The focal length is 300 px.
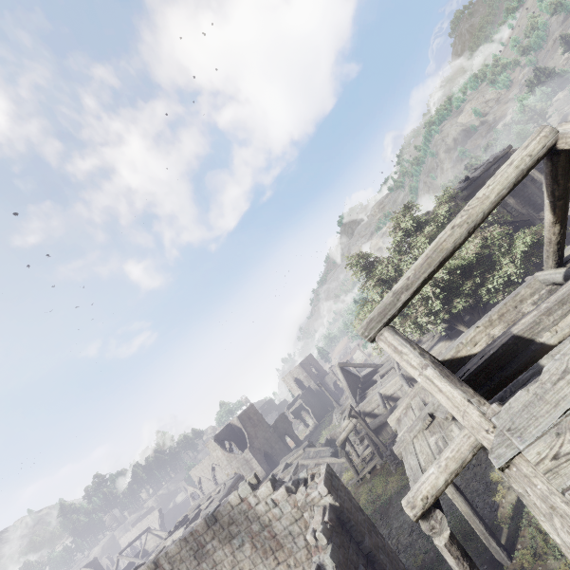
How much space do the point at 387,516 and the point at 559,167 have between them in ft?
61.6

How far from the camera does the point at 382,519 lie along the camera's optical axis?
16783mm

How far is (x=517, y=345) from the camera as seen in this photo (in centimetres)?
723

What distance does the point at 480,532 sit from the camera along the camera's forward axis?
31.7ft

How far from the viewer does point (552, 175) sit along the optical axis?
594cm

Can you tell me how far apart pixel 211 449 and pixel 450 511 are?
3698 cm

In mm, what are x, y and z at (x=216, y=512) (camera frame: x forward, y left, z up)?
(11817, 2647, -8930)

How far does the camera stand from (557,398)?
10.4ft

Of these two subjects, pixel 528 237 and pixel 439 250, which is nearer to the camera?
pixel 439 250

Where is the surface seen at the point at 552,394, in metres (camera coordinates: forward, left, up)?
(3.23, -2.93, -1.20)

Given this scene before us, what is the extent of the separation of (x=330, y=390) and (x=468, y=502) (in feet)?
171

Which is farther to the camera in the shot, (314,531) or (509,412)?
(314,531)

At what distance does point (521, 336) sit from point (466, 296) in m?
9.44

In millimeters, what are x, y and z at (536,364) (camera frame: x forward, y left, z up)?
(5728, -4877, -1550)

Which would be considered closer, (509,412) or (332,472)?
(509,412)

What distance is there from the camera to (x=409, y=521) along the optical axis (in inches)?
588

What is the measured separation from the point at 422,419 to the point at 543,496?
18.3 feet

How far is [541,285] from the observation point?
9228mm

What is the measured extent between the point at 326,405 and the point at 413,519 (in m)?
56.7

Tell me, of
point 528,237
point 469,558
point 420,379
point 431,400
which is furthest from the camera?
point 528,237

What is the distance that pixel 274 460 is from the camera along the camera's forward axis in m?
41.2

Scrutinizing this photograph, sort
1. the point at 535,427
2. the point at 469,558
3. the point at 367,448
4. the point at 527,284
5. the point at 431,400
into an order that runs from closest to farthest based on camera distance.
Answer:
the point at 535,427 < the point at 469,558 < the point at 431,400 < the point at 527,284 < the point at 367,448

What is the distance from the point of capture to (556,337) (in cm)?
699
